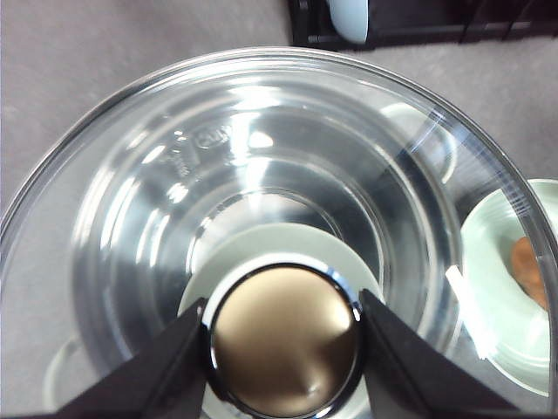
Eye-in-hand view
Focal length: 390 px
[request] pixel (94, 308) vs pixel (450, 94), which is further away
Tell me briefly.
[reply] Pixel (450, 94) is farther.
[request] pixel (496, 150) vs pixel (103, 26), which is further away
Tell me briefly.
[reply] Pixel (103, 26) is farther.
[request] pixel (423, 60) vs pixel (79, 287), which is further away
Tell me briefly.
[reply] Pixel (423, 60) is farther.
[request] Pixel (32, 207) — depth? Tell me briefly.
[reply] Close to 6.7 inches.
[request] how far apart pixel (94, 308) and pixel (79, 287)
Tell me briefly.
[reply] I get 0.6 inches.
